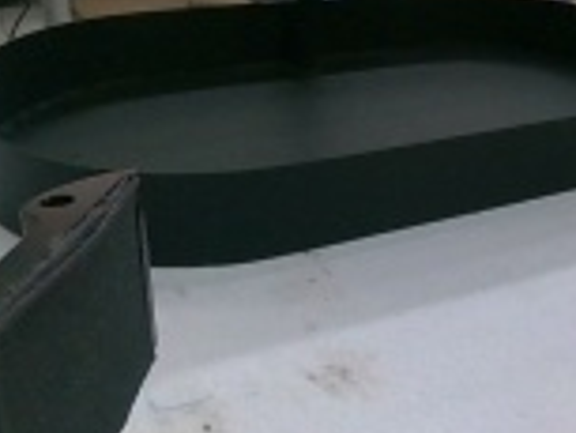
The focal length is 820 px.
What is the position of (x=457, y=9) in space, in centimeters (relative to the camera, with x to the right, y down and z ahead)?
(8.7, -10.6, 40.5)

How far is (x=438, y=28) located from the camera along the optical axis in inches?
15.93

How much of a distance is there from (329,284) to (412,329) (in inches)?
1.15

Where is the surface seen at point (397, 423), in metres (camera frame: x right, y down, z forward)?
(0.025, 0.045, 0.180)

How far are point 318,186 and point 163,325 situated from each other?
5.9 centimetres

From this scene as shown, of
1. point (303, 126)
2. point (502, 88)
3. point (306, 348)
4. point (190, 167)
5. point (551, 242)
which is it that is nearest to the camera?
point (306, 348)

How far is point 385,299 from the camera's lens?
0.223 m

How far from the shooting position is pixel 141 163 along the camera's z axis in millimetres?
292

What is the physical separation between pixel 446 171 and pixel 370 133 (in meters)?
0.075

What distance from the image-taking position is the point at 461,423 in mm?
180

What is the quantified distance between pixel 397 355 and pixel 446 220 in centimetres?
7.5

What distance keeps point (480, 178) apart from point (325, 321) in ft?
0.268

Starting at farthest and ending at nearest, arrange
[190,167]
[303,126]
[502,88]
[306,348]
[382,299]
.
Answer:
[502,88], [303,126], [190,167], [382,299], [306,348]

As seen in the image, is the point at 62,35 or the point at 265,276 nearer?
the point at 265,276

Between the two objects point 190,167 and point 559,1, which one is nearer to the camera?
point 190,167

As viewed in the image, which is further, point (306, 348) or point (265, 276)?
point (265, 276)

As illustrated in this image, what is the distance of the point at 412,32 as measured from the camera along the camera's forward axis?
0.402 meters

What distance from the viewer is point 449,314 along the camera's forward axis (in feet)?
0.710

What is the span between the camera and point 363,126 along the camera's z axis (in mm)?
330

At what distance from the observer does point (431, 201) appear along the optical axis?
0.843 ft

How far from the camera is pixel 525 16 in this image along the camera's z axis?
40.1 cm

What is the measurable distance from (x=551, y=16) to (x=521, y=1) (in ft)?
0.056

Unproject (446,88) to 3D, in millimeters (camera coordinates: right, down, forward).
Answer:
(74, -59, 371)
